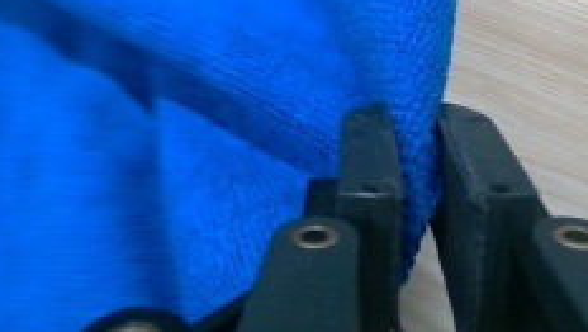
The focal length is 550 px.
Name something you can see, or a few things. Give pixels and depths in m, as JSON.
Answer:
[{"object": "cloth", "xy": [145, 100], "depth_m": 0.191}]

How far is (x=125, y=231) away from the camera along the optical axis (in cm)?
16.6

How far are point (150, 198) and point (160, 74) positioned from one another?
0.128 ft

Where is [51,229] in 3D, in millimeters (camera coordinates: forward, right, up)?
(175, -71, -18)

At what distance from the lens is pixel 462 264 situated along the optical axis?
0.078 m

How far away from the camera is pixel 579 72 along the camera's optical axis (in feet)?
0.546

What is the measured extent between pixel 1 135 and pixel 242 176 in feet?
0.327

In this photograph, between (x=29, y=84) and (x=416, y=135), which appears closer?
(x=416, y=135)

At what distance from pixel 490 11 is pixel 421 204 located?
122 mm

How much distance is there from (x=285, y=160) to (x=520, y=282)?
8.5 cm

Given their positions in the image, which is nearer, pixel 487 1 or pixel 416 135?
pixel 416 135

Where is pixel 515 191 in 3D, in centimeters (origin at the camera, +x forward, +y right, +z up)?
(7.2, 3.0, -0.3)

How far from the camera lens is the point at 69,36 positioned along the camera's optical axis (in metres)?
0.210

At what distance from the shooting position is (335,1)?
135 mm

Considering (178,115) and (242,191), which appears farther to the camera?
(178,115)

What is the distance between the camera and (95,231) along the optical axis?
6.72 inches

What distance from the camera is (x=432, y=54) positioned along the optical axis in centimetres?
10.1

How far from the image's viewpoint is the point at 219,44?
0.491ft
